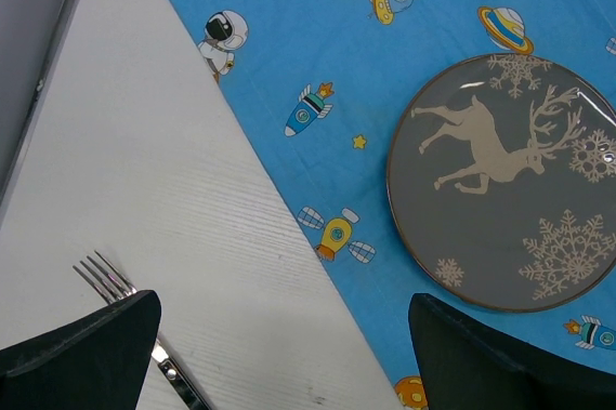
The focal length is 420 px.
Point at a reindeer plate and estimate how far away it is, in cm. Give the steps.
Location: (512, 180)
Edge pixels: (513, 54), (513, 311)
Apparent size = 311 - 54 = 257 px
Real size ~ 21.1 cm
Depth = focal length * real size / apparent size = 420 * 21.1 / 257 = 34.5 cm
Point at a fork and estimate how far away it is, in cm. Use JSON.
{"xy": [105, 278], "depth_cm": 33.9}
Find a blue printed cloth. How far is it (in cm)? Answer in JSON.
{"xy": [319, 66], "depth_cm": 35.5}
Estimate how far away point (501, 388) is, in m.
0.082
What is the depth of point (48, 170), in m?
0.343
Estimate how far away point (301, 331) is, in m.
0.342
